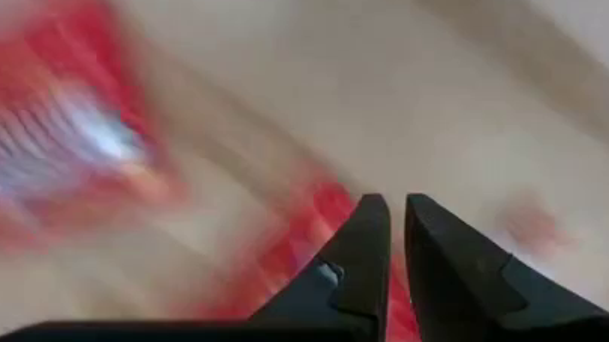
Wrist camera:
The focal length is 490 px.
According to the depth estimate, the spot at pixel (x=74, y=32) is 154 millimeters from the camera.
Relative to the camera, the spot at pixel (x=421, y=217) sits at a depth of 93 millimeters.
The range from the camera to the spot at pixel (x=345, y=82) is 148 millimeters.
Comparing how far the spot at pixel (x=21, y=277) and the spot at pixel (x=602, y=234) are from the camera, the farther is the spot at pixel (x=21, y=277).
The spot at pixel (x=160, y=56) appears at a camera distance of 156 millimeters.
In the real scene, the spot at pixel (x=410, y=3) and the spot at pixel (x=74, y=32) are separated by 101 millimeters, point to point.
